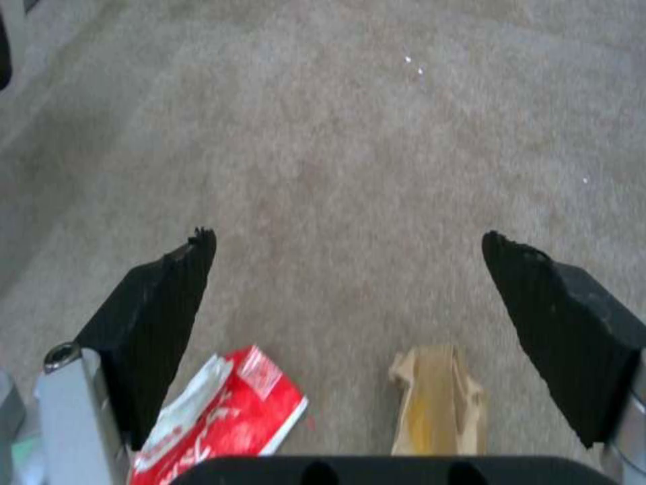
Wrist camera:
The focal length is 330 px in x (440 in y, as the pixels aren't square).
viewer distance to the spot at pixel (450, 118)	45.8 cm
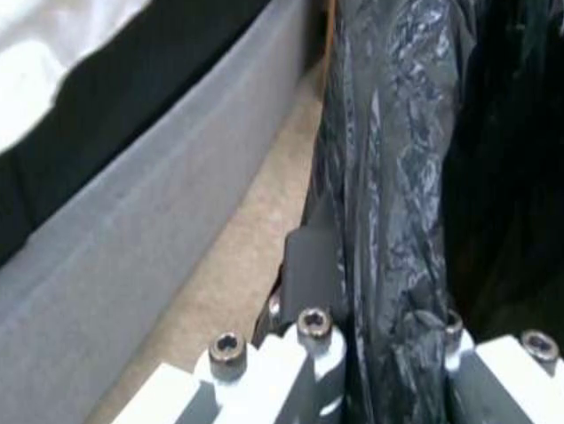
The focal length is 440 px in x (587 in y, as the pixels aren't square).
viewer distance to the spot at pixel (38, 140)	39.2 cm
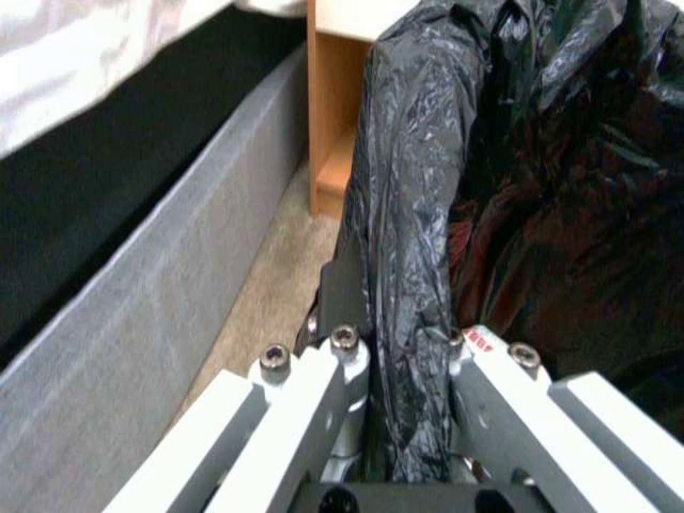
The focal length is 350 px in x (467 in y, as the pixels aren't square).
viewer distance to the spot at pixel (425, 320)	9.1 cm
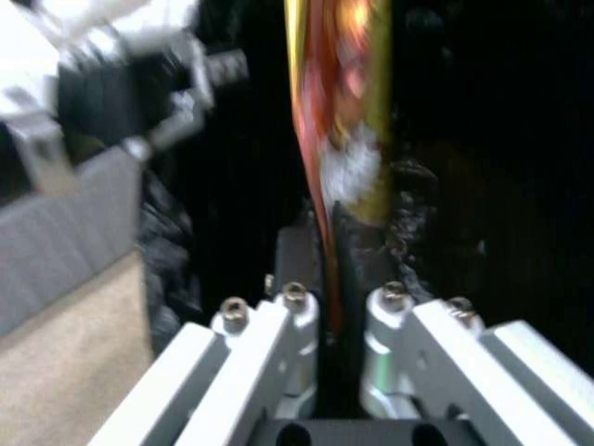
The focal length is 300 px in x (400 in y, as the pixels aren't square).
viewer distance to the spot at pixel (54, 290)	61.6 cm
